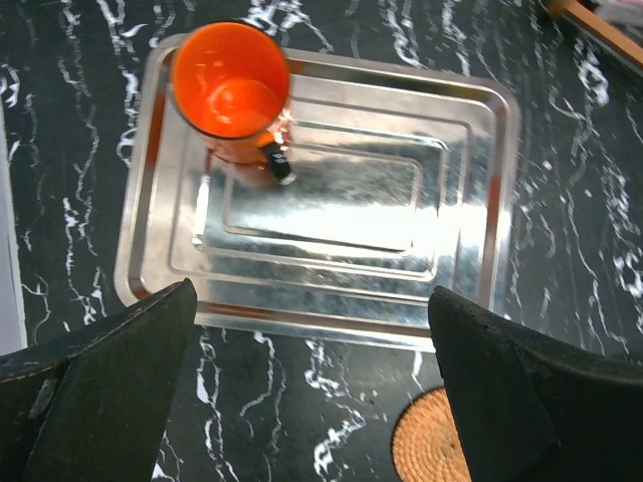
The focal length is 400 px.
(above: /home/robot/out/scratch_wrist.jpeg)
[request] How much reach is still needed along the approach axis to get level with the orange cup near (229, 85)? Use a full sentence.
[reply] The along-axis distance from the fingertips to the orange cup near (229, 85) works out to 0.254 m.
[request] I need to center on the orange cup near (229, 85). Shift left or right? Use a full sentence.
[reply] Relative to the end effector, the orange cup near (229, 85) falls on the left.
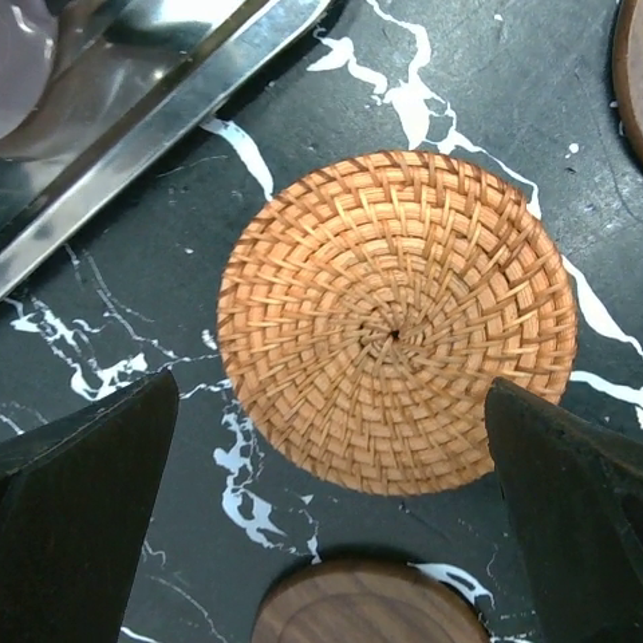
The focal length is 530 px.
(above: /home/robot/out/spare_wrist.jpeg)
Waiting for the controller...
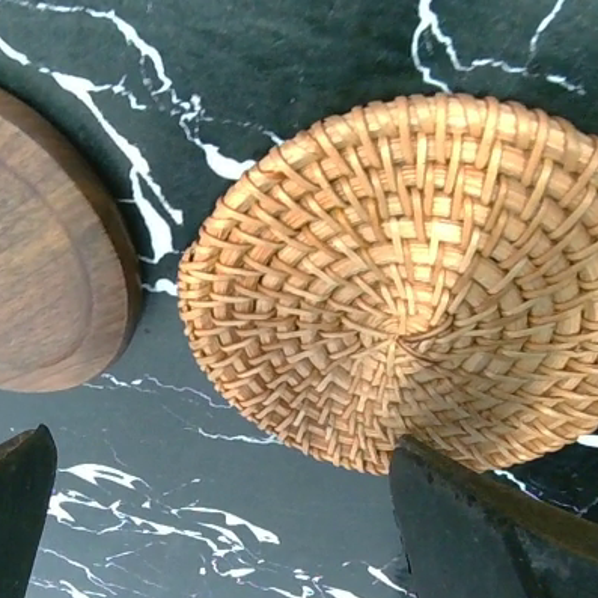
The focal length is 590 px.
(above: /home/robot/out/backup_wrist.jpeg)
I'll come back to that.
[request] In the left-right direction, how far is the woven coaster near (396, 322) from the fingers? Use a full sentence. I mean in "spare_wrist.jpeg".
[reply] The left/right displacement of the woven coaster near (396, 322) relative to the tool tip is 0.020 m to the right.
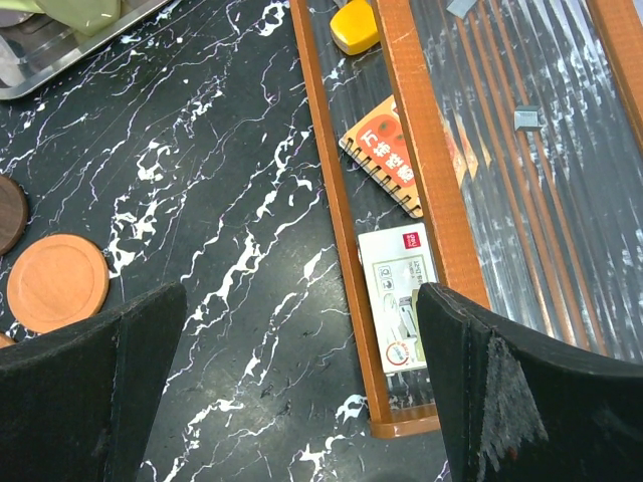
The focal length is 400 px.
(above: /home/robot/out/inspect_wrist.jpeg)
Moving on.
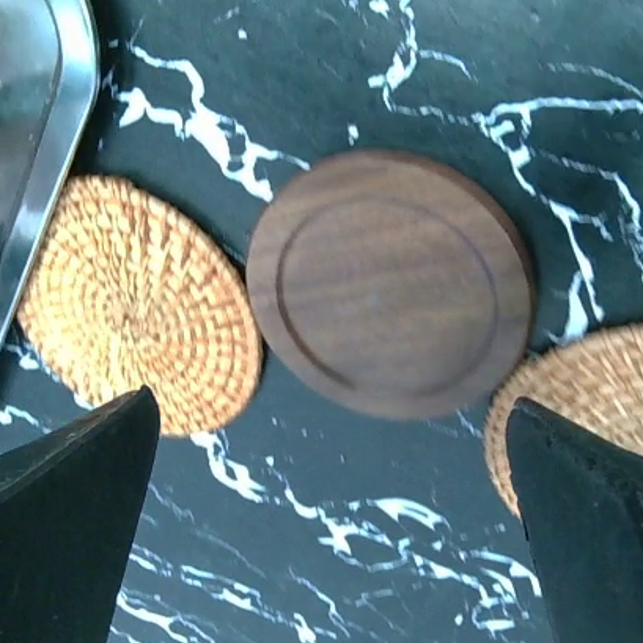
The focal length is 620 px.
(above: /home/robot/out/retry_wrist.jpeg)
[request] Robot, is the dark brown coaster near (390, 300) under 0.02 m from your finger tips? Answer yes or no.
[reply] No.
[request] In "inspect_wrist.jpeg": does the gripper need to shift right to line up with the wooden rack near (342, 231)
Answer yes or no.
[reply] Yes.
